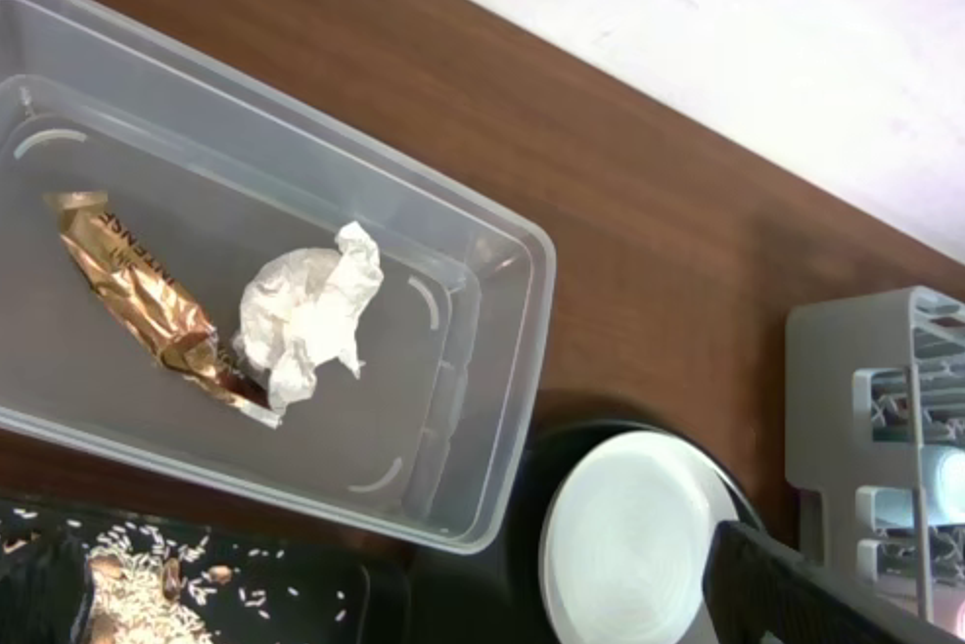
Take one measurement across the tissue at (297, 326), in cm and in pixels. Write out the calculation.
Actual span ≈ 8.8 cm
Edges: (241, 353), (379, 288)
Span in the image = √((379 − 241)² + (353 − 288)²) = 153 px
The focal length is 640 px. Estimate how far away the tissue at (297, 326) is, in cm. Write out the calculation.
Depth = focal length × actual span / span in the image = 640 × 8.8 / 153 = 36.8 cm
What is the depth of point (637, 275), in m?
0.533
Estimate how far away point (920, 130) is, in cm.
55.5
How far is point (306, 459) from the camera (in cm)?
38.8
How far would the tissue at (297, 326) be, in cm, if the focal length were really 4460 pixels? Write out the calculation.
Depth = focal length × actual span / span in the image = 4460 × 8.8 / 153 = 256.5 cm
